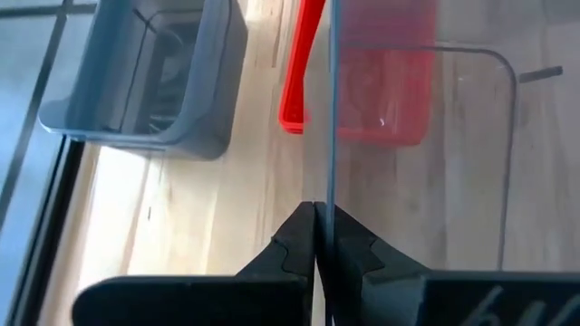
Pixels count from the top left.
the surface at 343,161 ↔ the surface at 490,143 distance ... 13.3 centimeters
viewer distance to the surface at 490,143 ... 26.5 centimeters
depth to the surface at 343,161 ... 28.7 centimeters
